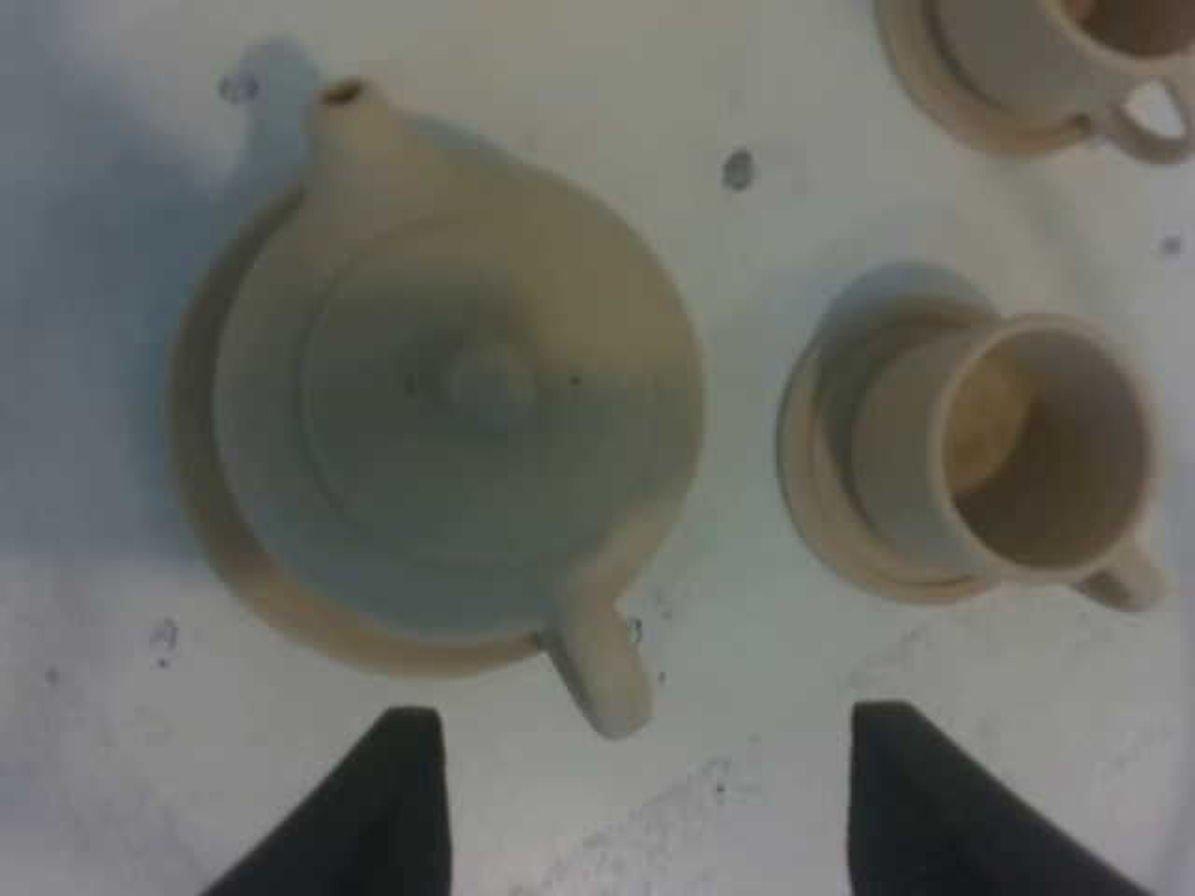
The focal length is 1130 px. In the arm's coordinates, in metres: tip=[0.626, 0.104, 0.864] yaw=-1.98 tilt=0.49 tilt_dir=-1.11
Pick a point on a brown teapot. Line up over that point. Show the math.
Brown teapot: at (458, 383)
Spot straight below the gripper: (487, 621)
Offset right in the picture: about -0.007 m
Offset up in the picture: about 0.041 m
Picture right, in the arm's axes = (cos(yaw), sin(yaw)) = (cos(-1.98), sin(-1.98)) = (-0.398, -0.917)
Picture up, in the arm's axes = (-sin(yaw), cos(yaw)) = (0.917, -0.398)
Move = offset right * picture right + offset up * picture up = -0.007 * (-0.398, -0.917) + 0.041 * (0.917, -0.398) = (0.040, -0.010) m
Goal = tip + move = (0.626, 0.104) + (0.040, -0.010) = (0.666, 0.094) m
Distance to move = sqrt(0.040^2 + (-0.010)^2) = 0.041 m
Lined up before moving (within 0.02 m)? 0.041 >= 0.02, so no
